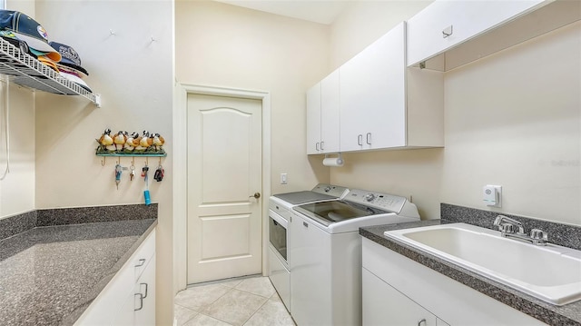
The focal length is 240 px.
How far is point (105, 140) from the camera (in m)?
1.46
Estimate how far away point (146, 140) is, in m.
1.52
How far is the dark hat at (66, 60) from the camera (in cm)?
130.2
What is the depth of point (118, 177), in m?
1.49
